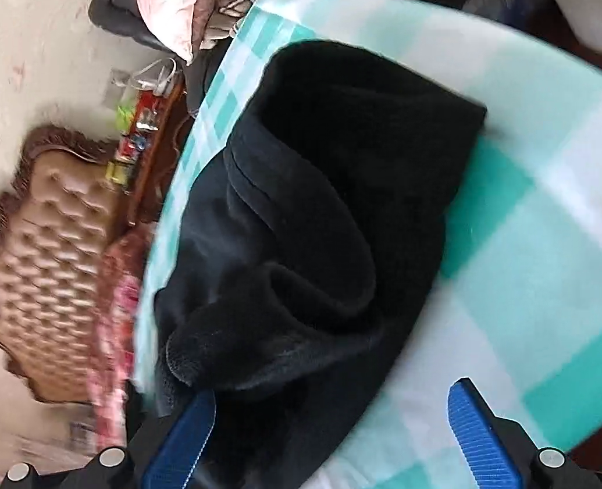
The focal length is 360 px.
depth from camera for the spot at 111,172 I'd estimate 1366 millimetres.
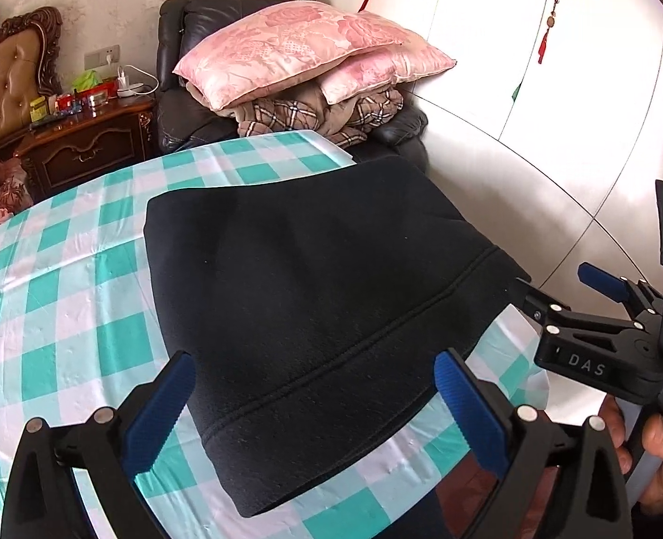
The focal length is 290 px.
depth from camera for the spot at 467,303 I'd estimate 213 millimetres.
